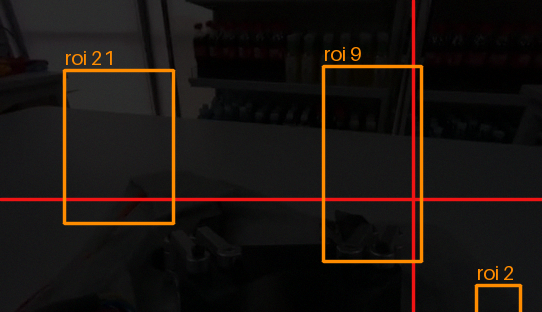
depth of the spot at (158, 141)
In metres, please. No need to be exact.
0.41 metres
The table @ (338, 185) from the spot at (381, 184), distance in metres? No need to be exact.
0.05 metres
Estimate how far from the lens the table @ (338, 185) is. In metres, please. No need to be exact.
0.30 metres
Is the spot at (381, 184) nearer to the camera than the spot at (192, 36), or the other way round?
The spot at (381, 184)
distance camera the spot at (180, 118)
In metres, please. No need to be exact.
0.52 metres
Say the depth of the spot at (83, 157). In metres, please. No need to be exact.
0.37 metres
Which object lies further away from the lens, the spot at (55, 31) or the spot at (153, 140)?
The spot at (55, 31)
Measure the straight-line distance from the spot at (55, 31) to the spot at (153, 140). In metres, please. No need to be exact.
2.49 metres
